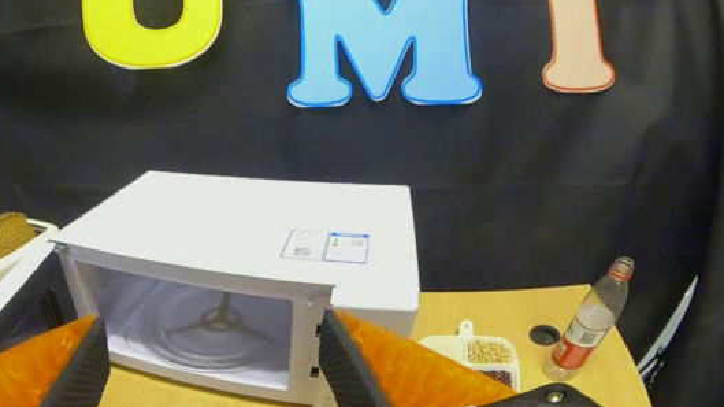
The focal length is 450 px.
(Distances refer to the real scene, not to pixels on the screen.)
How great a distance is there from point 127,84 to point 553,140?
0.83 metres

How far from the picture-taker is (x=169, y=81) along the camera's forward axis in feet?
2.29

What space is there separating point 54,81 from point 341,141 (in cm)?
57.2

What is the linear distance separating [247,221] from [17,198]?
0.63 metres

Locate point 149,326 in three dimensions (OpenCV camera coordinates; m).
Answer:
(-0.272, 0.202, 0.531)

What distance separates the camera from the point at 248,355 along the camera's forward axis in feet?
1.71

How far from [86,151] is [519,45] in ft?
2.85

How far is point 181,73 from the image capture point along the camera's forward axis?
2.277 ft

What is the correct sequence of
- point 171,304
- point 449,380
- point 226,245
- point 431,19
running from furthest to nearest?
point 431,19, point 171,304, point 226,245, point 449,380

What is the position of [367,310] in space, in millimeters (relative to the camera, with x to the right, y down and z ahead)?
(9, 104, 374)

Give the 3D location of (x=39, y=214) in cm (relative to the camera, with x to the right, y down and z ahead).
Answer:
(-66.9, 5.0, 74.8)

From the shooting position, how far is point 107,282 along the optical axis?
488 millimetres

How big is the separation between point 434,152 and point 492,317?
1.135 ft

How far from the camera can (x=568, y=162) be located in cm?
82.4

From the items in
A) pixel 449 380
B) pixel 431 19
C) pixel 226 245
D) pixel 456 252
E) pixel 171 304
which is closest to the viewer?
pixel 449 380

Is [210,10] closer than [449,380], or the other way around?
[449,380]

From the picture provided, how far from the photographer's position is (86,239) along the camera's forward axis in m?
0.41

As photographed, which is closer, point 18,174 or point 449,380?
point 449,380

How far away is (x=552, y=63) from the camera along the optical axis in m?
0.76

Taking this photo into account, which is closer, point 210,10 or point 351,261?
point 351,261

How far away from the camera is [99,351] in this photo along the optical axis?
0.12m

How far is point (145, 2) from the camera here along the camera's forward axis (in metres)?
0.64

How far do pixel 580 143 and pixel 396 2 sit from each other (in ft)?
1.57
